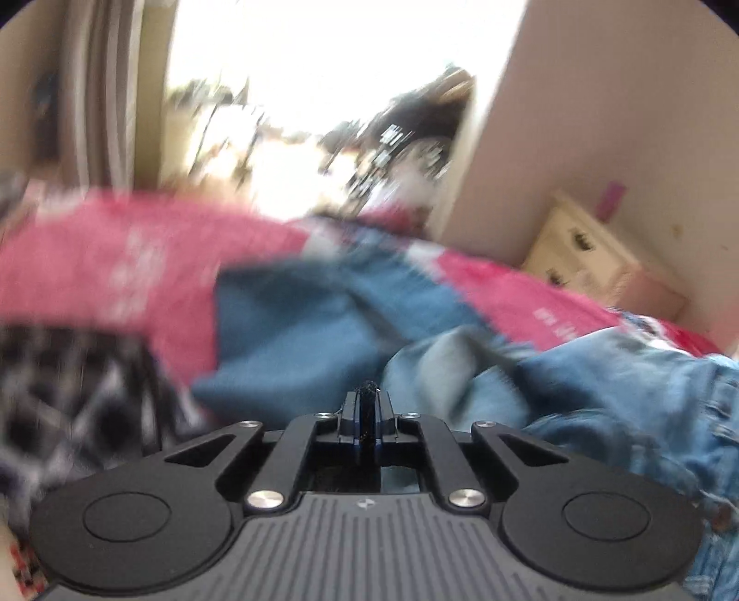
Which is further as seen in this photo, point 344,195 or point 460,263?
point 344,195

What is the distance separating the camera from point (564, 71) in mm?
939

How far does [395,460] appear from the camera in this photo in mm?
87

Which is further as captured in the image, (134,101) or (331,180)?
(331,180)

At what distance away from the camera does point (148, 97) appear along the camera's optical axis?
3.764 feet

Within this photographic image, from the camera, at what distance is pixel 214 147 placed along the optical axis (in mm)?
1947

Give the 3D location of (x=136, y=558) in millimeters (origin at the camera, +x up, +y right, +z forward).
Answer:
(-38, -37, 36)

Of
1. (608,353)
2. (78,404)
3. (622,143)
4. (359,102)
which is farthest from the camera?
(359,102)

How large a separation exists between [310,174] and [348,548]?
219.1 centimetres

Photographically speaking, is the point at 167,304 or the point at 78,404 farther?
the point at 167,304

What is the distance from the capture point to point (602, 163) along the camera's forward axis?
1.107 m

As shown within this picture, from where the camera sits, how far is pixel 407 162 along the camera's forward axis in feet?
5.304

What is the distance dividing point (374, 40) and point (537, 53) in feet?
3.911

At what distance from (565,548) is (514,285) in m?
0.512

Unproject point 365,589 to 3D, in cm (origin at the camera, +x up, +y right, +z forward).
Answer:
(-3.9, 0.0, 3.8)

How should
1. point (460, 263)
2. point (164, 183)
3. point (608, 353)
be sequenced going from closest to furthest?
point (608, 353)
point (460, 263)
point (164, 183)

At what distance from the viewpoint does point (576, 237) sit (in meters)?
1.037

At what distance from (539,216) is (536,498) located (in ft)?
5.072

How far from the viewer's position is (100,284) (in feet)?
0.858

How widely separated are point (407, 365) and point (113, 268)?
303 mm

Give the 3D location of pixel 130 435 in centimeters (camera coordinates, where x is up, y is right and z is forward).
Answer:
(-7.9, -16.1, 18.3)

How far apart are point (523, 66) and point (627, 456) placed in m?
1.434

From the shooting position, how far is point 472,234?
1.470m
